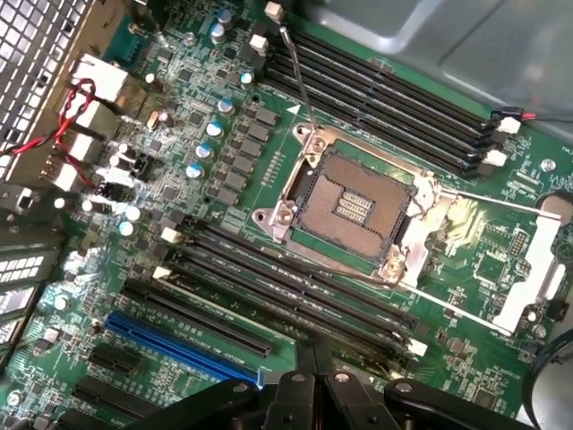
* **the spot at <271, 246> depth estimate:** 20.6 cm
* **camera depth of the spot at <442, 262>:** 21.1 cm
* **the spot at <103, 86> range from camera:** 17.5 cm
